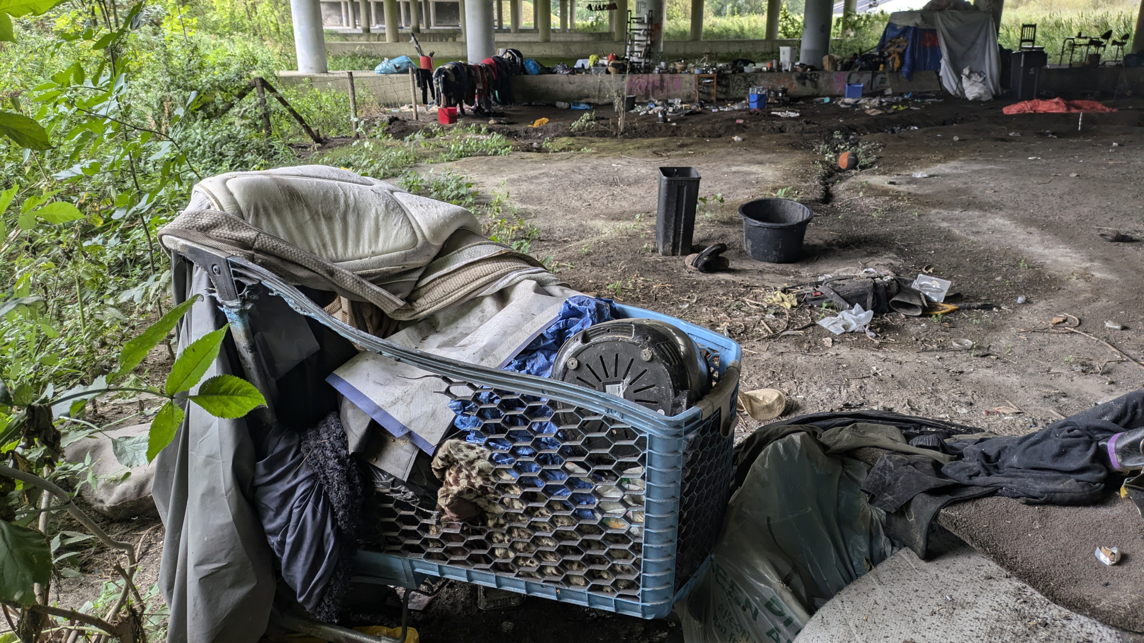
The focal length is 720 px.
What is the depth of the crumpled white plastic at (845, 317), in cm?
473.0
